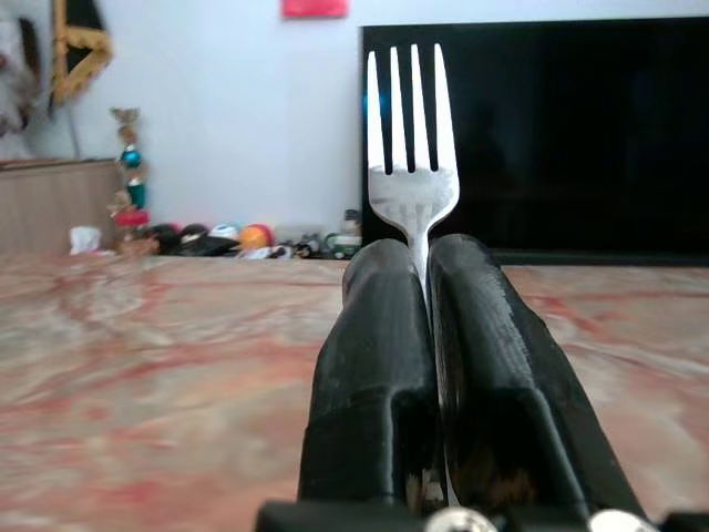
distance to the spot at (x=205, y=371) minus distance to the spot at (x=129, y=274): -14 inches
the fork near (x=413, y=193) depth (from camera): 4 inches
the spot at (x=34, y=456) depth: 13 inches
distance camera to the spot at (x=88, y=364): 19 inches
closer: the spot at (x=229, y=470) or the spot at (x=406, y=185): the spot at (x=406, y=185)
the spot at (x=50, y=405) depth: 16 inches
